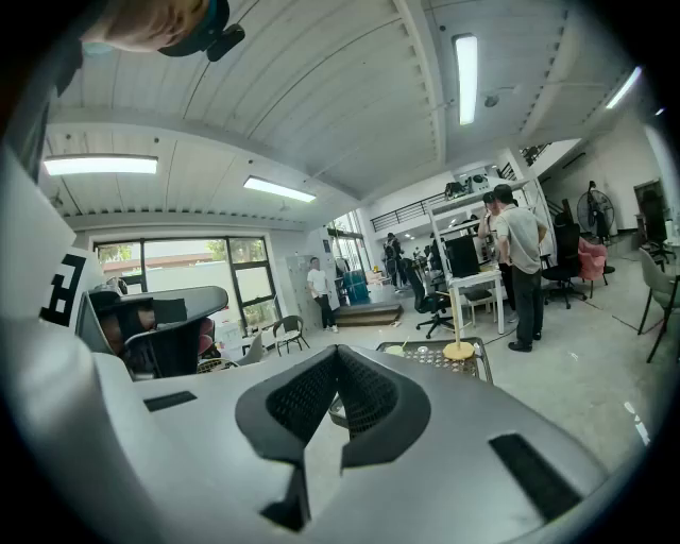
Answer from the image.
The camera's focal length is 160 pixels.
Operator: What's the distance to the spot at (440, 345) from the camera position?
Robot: approx. 0.81 m
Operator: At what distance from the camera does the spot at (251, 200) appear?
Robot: approx. 2.65 m
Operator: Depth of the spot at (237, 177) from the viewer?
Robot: approx. 1.95 m
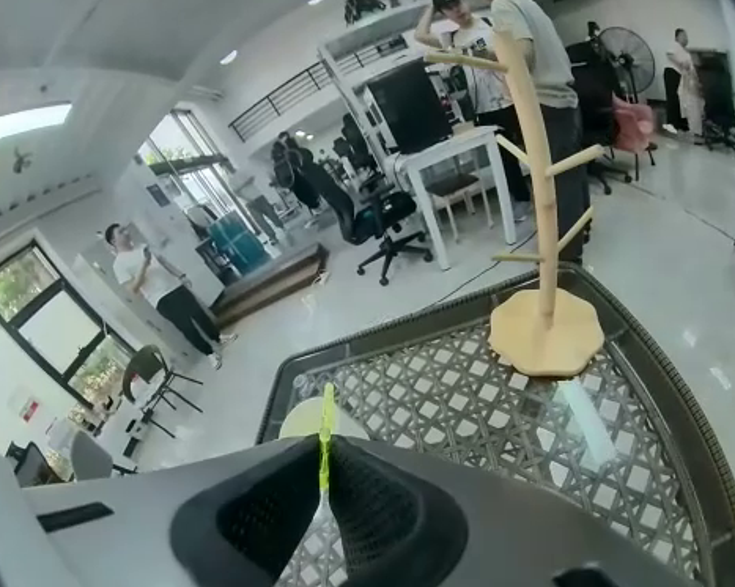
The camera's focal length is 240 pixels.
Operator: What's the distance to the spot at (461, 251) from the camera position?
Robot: approx. 1.83 m
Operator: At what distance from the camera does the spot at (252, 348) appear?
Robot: approx. 2.02 m
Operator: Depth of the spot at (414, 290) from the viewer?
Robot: approx. 1.71 m
